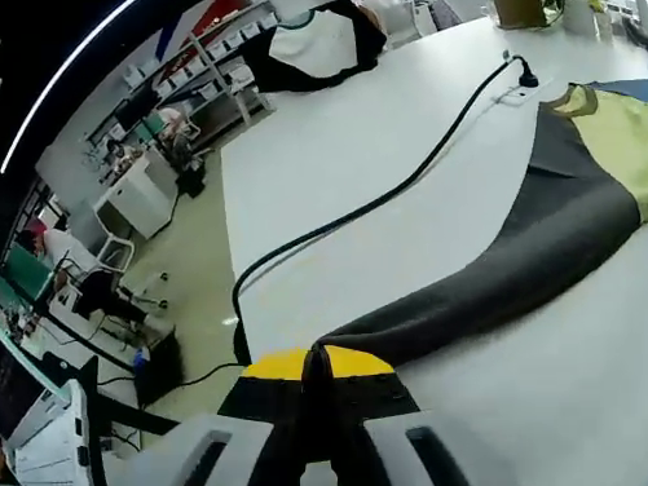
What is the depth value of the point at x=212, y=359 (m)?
1.230 m

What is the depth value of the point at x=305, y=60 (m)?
0.712 m

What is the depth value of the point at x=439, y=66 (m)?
0.474 m

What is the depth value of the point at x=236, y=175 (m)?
0.530 m

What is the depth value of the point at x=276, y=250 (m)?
0.283 m

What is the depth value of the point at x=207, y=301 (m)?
1.546 m

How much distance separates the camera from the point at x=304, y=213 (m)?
0.327 m

